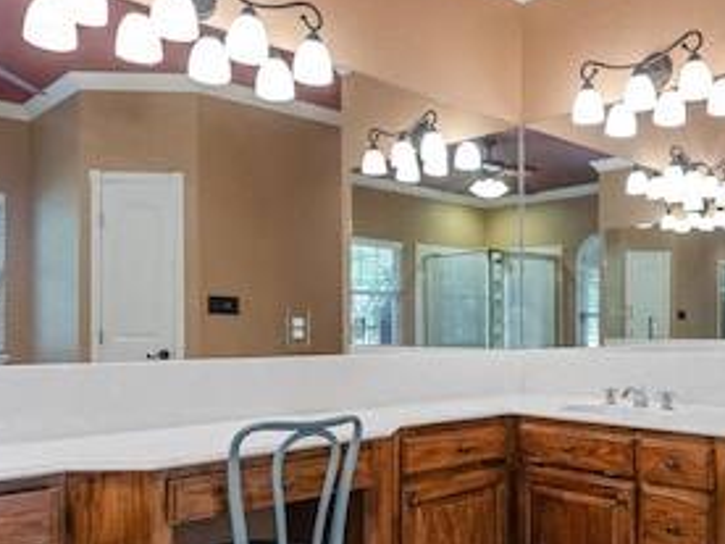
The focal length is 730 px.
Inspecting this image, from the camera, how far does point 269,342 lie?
105 inches

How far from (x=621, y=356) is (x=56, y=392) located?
2.15m

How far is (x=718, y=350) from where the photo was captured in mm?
2774

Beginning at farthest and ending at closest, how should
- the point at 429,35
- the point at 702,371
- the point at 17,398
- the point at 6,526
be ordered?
the point at 429,35, the point at 702,371, the point at 17,398, the point at 6,526

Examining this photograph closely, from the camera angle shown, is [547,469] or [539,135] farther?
[539,135]

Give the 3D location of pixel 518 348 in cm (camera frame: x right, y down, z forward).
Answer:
(76, 37, 342)

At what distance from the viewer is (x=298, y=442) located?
83.4 inches

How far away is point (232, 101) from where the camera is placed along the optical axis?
8.70ft

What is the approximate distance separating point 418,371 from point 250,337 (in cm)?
78

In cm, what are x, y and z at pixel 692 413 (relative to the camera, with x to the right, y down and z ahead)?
(123, 53, 250)

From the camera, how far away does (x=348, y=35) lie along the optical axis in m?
2.99

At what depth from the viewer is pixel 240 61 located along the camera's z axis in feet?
8.63

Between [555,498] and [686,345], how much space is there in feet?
2.96

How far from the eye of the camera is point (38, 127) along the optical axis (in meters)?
2.34

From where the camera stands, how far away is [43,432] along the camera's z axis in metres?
2.24

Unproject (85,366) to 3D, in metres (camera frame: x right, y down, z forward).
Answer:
(-0.78, 0.29, 2.31)

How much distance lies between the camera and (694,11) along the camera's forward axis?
2.87m

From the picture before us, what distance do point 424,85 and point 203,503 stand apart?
2.03 m

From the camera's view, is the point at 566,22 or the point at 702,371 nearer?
the point at 702,371

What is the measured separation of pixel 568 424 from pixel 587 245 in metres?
1.08

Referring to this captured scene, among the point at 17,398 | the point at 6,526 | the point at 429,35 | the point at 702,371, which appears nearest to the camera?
the point at 6,526

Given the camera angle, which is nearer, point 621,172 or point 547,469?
point 547,469

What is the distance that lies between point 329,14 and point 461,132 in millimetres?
792
